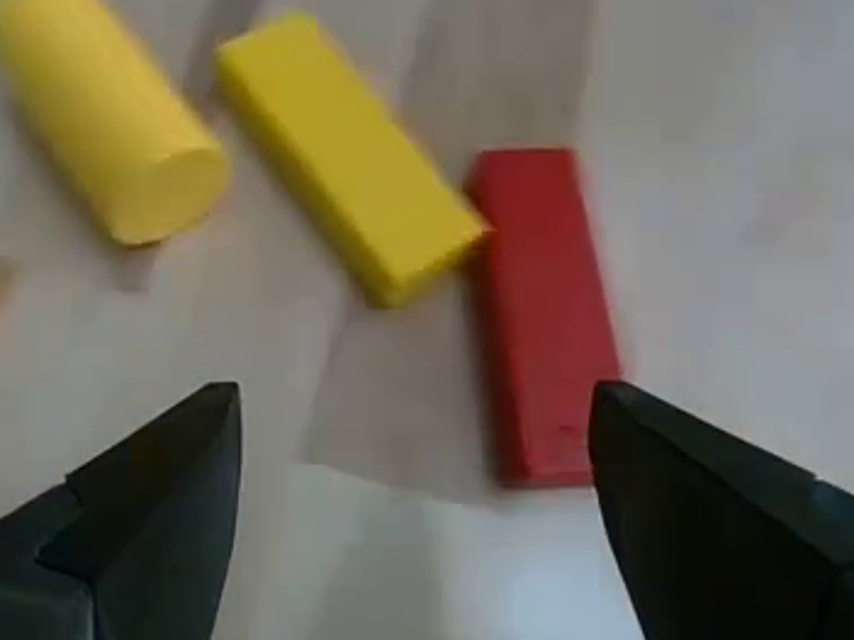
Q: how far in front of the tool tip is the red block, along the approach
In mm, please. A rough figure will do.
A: 57
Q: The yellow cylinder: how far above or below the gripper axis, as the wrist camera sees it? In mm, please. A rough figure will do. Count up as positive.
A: +33
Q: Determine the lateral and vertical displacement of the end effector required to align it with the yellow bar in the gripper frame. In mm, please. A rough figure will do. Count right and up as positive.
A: [-9, +21]
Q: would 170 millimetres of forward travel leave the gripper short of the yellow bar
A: No.
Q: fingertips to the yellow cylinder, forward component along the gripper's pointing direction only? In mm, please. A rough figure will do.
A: 73
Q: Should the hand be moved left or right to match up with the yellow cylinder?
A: left
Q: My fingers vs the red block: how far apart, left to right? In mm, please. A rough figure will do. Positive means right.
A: +32
